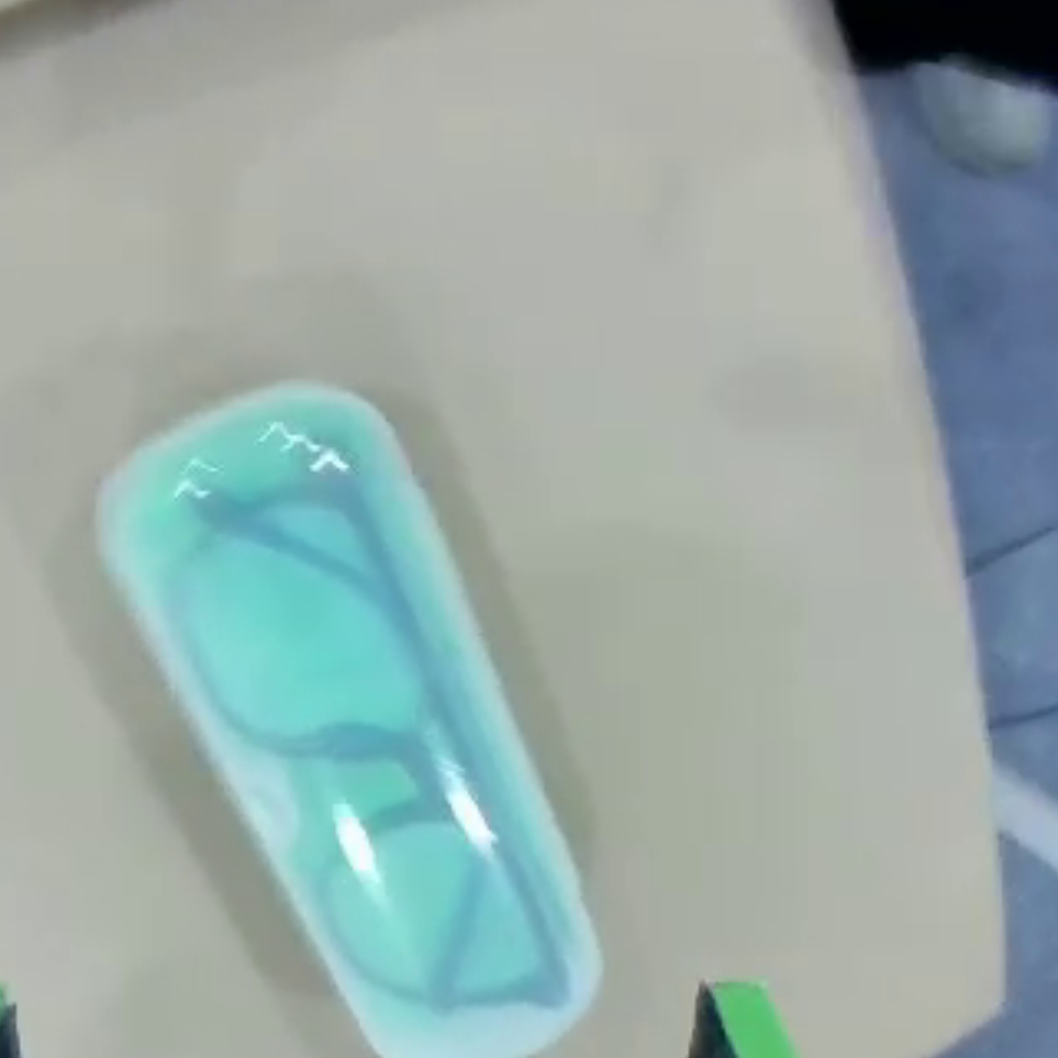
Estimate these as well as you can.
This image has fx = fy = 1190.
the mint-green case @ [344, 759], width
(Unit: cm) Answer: Around 6.2 cm, I'd say.
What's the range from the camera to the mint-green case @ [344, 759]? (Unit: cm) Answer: The depth is 25.0 cm.
